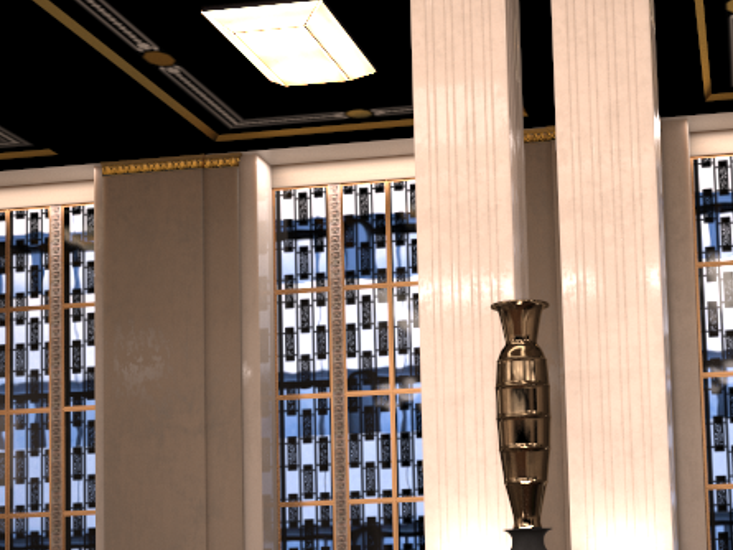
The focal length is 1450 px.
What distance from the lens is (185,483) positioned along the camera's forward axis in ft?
58.2

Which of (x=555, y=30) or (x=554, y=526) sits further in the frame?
(x=554, y=526)

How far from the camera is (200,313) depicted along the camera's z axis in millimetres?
18100

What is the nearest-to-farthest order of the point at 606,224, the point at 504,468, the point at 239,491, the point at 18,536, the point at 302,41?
1. the point at 504,468
2. the point at 606,224
3. the point at 302,41
4. the point at 239,491
5. the point at 18,536

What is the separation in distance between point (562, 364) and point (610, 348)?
685 centimetres

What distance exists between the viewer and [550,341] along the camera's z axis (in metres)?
16.9

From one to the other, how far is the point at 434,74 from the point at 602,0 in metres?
1.31

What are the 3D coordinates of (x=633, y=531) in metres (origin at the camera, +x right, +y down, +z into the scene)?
(1.82, 1.75, 9.71)

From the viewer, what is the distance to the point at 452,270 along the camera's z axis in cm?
1040

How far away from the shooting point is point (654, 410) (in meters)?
9.83

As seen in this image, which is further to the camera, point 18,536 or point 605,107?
point 18,536

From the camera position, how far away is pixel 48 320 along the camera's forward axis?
63.4 ft

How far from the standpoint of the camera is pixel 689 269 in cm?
1671

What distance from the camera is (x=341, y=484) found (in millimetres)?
17873

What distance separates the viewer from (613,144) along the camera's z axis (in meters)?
10.3

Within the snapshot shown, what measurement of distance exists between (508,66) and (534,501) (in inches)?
138

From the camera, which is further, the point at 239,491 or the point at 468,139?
the point at 239,491

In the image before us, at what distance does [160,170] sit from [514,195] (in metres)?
8.85

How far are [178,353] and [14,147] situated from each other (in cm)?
326

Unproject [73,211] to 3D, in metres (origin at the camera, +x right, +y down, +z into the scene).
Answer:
(-3.77, -0.79, 19.53)

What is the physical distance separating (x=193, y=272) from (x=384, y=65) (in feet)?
13.2

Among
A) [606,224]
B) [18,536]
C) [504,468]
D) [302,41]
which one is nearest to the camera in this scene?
[504,468]

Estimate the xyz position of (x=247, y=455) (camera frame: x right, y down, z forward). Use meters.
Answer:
(-1.43, 2.19, 17.68)
